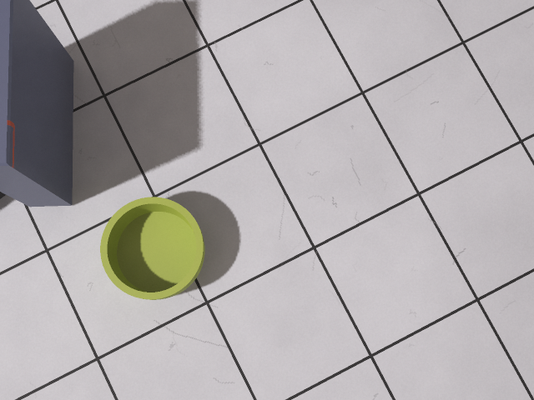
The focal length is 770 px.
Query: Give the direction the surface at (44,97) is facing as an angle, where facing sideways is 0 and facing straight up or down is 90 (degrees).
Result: 0
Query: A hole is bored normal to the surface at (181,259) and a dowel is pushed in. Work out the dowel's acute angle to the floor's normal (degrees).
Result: 0
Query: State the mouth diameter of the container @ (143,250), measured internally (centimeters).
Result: 3.5
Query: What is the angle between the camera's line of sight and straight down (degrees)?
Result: 10
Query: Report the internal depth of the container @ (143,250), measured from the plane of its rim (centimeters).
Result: 1.6
